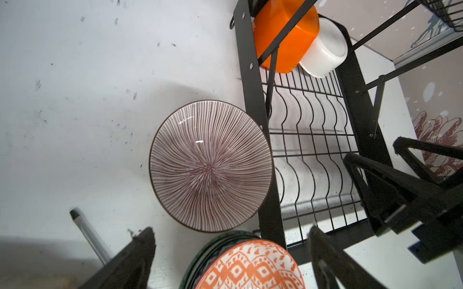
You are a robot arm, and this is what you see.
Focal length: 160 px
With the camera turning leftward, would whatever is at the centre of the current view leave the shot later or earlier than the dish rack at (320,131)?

Later

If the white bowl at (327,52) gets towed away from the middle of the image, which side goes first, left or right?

Right

